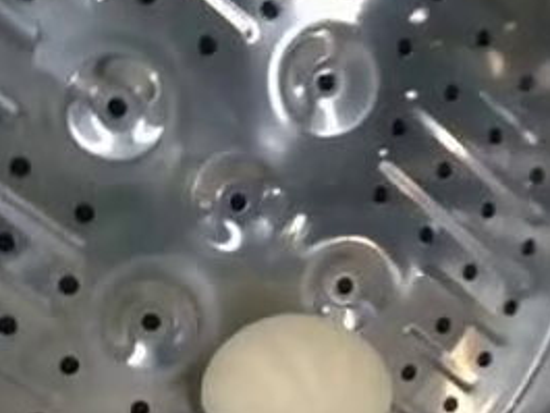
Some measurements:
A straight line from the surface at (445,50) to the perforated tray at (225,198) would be 4 inches long.
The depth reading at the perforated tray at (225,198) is 10 inches.
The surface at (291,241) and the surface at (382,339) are 2 inches apart.
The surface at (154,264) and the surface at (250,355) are 2 inches apart.
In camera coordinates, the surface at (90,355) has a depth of 9 inches.
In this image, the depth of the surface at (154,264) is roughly 9 inches.
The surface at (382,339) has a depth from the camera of 10 inches.
